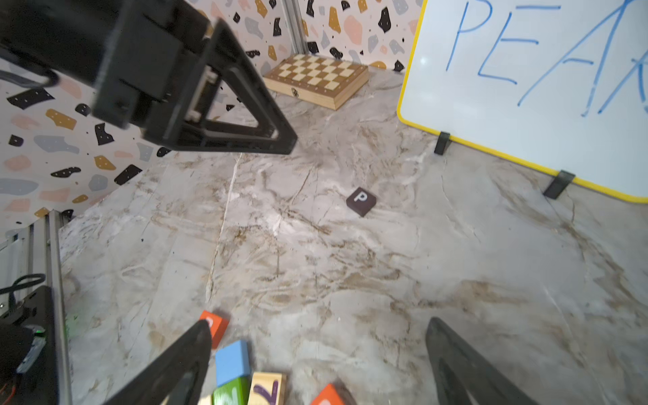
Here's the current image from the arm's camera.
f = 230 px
How far to the side of the end effector does the block located at (x=233, y=360) lie (inches)?
=> Left: 3.5 in.
Which way, up or down in the wrist camera picture, should the jaws move so they point straight at the block located at (x=233, y=360)?
=> Down.
If the hand keeps moving straight where it points, how far until the fingertips are level with the block located at (x=233, y=360) (inches)?
=> 3.0 in.
